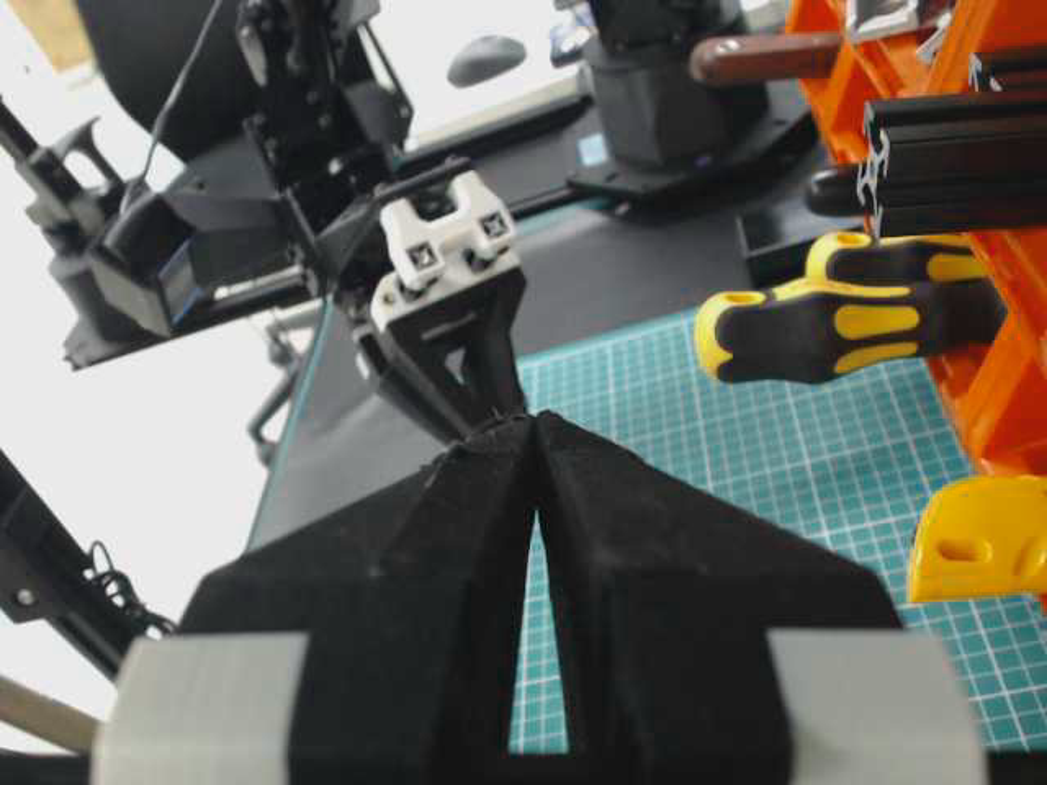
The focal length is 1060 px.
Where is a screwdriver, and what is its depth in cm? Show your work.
Pixel: (808, 331)
Opposite edges: (849, 372), (850, 285)
Span in pixels = sqrt((850 - 849)^2 + (372 - 285)^2) = 87 px
Real span ≈ 2.6 cm
Depth = focal length * real span / span in pixels = 1060 * 2.6 / 87 = 31.7 cm
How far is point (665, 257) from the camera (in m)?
0.668
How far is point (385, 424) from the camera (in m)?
0.648
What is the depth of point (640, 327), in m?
0.612
